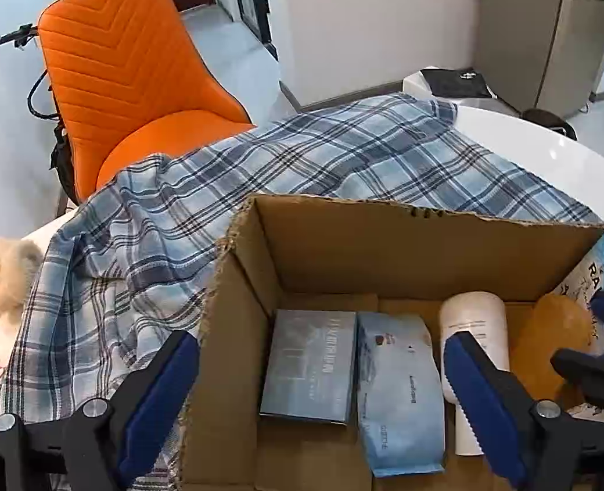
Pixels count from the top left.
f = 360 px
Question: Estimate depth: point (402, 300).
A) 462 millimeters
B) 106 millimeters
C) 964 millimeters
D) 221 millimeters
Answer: D

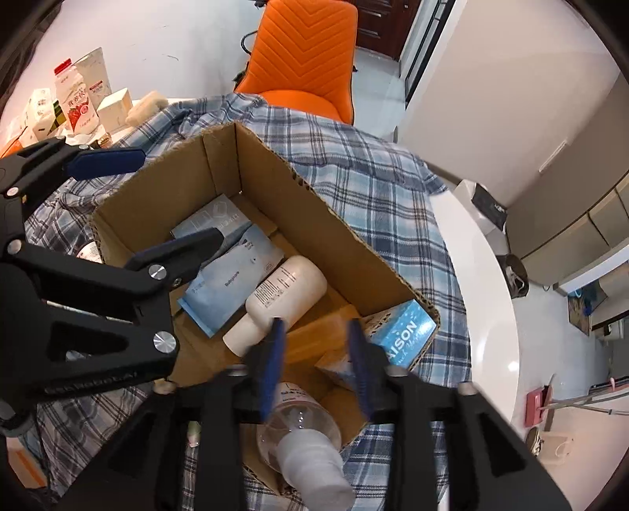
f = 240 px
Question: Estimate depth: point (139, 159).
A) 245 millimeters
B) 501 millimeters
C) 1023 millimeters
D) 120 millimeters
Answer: D

